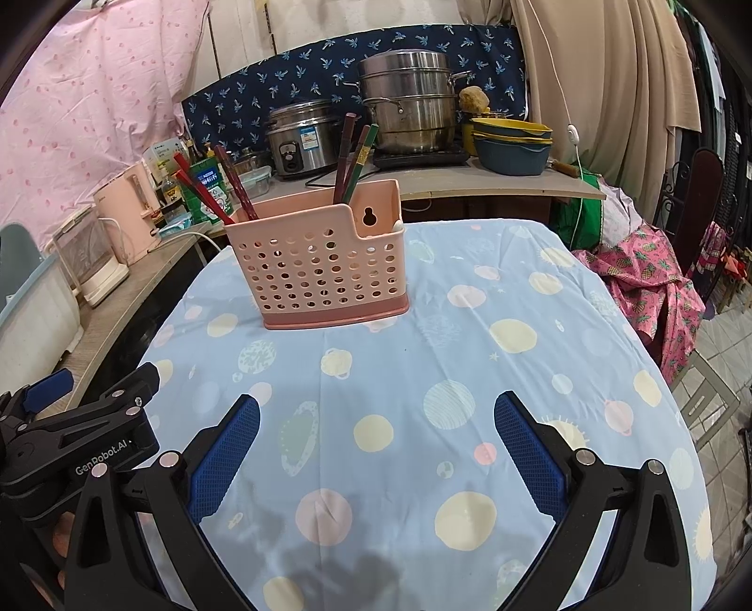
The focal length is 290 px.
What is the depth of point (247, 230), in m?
0.261
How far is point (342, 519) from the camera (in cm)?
18.1
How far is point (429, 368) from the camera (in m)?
0.277
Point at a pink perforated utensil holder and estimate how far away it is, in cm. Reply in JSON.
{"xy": [325, 268], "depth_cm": 29.5}
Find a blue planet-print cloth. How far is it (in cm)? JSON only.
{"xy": [423, 353], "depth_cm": 29.3}
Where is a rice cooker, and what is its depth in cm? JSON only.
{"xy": [301, 141], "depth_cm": 76.9}
